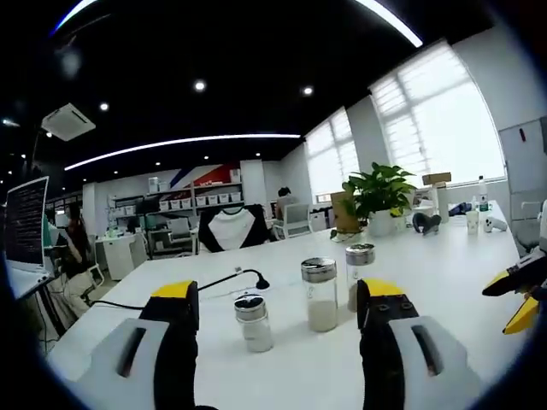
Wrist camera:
If I drew a straight line from pixel (x=205, y=289) to pixel (x=240, y=352), how long would it be?
A: 42 cm B: 29 cm C: 84 cm D: 59 cm
-> B
Is pixel (x=162, y=213) further back in the scene than pixel (x=240, y=352)?
A: No B: Yes
-> B
Now determine: pixel (x=407, y=110) or pixel (x=205, y=289), which is farther from the camera?
A: pixel (x=407, y=110) B: pixel (x=205, y=289)
-> A
From the camera, how far is pixel (x=381, y=268)?
A: 26 cm B: 43 cm C: 16 cm
-> B
At what distance from the camera does pixel (x=147, y=207) appear?
A: 289 cm B: 598 cm
-> A
